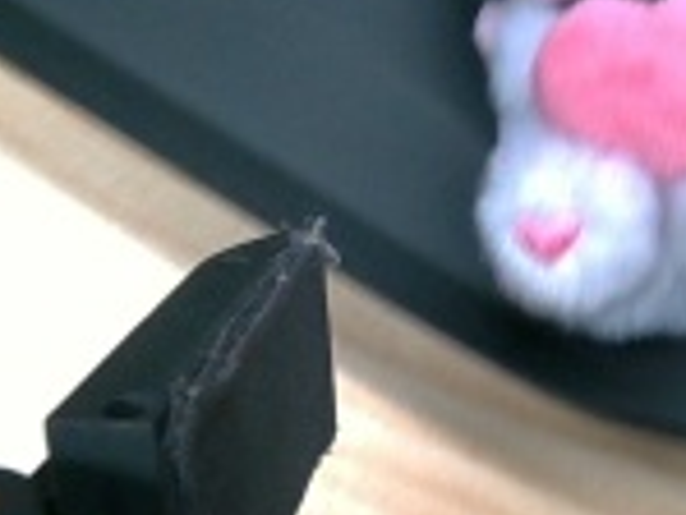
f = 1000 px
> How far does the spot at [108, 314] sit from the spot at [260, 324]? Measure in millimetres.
Approximately 97 millimetres
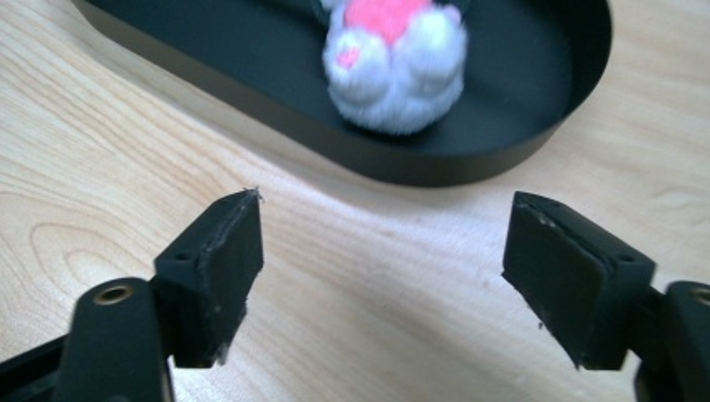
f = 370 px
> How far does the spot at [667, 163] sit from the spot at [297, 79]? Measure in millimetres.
Approximately 174 millimetres
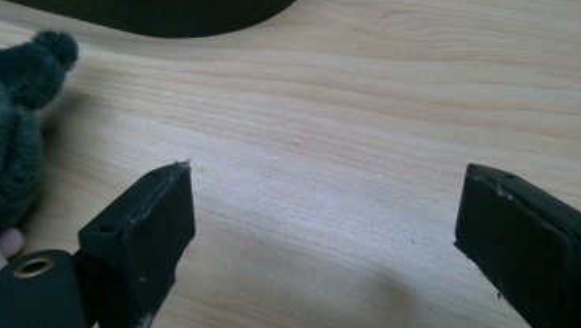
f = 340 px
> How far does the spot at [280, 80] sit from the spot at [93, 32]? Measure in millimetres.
Approximately 100 millimetres
